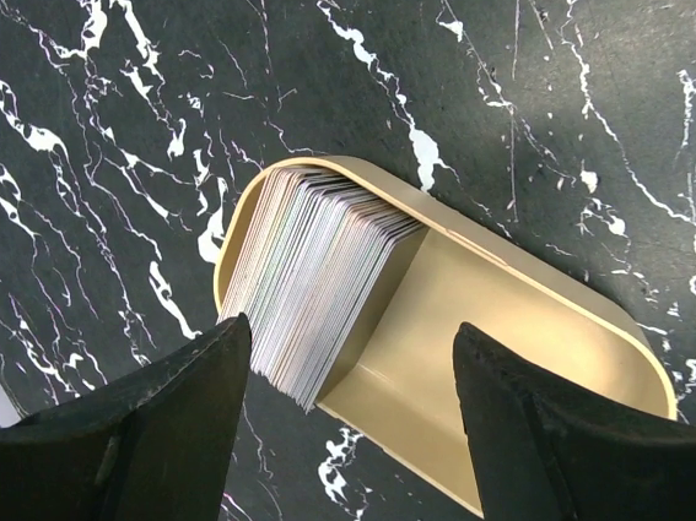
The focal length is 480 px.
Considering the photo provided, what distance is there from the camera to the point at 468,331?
132mm

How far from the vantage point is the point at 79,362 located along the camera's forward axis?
0.340m

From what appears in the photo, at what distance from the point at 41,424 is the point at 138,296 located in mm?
248

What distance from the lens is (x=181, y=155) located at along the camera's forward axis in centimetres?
26.3

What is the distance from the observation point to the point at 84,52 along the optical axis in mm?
270

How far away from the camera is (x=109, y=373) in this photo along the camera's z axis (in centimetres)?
33.1

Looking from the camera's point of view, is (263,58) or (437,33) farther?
(263,58)

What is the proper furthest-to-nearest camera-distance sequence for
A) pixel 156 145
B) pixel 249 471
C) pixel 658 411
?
pixel 249 471 > pixel 156 145 > pixel 658 411

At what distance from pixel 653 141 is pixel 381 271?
11.6 cm

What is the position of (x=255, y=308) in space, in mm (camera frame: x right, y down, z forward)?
(-37, 19, 195)

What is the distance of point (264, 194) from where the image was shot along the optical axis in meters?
0.180

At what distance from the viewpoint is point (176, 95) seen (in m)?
0.255

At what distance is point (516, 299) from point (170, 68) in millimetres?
209

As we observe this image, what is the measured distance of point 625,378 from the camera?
0.652 ft

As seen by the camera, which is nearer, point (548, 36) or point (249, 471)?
point (548, 36)

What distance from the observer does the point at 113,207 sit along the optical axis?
0.291m

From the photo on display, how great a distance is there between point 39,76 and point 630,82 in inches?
12.25

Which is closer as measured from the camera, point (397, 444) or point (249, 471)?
point (397, 444)

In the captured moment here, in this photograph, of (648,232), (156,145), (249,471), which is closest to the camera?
(648,232)

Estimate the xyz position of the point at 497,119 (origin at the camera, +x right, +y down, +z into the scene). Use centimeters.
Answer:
(6.2, -5.9, 20.0)

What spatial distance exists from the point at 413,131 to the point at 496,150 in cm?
3.7

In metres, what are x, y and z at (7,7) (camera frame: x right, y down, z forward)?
(-0.197, -0.147, 0.282)

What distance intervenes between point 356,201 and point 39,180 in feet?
0.788
